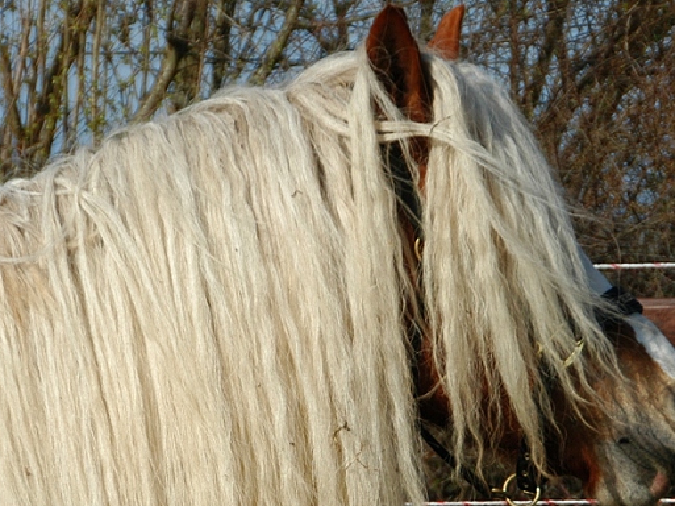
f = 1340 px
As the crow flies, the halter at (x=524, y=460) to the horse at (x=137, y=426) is 53.2 cm.
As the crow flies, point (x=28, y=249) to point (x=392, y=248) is 42.2 cm.
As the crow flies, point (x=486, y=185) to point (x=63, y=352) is 53.4 cm.
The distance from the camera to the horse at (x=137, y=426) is 147.3 cm.
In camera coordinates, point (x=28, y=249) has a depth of 152.8 cm.
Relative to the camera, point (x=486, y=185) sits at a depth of 157.3 cm.
